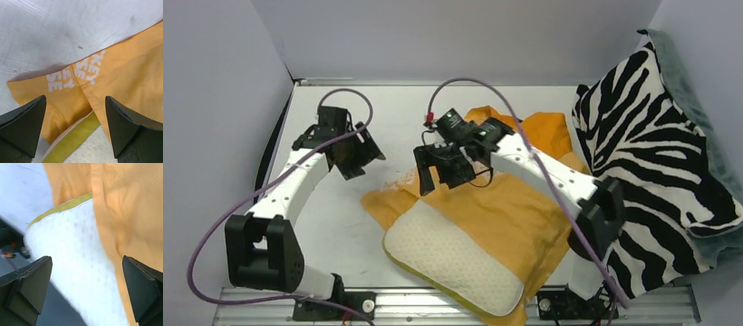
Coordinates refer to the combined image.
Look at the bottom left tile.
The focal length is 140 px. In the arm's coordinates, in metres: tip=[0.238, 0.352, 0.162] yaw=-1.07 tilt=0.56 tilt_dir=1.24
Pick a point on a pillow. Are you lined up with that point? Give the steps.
Pillow: pixel (69, 254)
Going straight down, the gripper lands at: (106, 228)
Offset right in the image ≈ -0.063 m
Offset up in the image ≈ -0.057 m
Image right, in the arm's axes = (cos(yaw), sin(yaw)) = (cos(-1.07), sin(-1.07)) = (0.480, -0.877)
Image up, in the arm's axes = (-sin(yaw), cos(yaw)) = (0.877, 0.480)
Move = offset right × image right + offset up × image up = -0.063 × (0.480, -0.877) + (-0.057) × (0.877, 0.480) = (-0.080, 0.028) m
New position = tip + move = (0.238, 0.352) + (-0.080, 0.028) = (0.158, 0.380) m
Distance to move = √((-0.080)² + 0.028²) = 0.085 m
Lined up (within 0.02 m)? 0.085 ≥ 0.02, so no
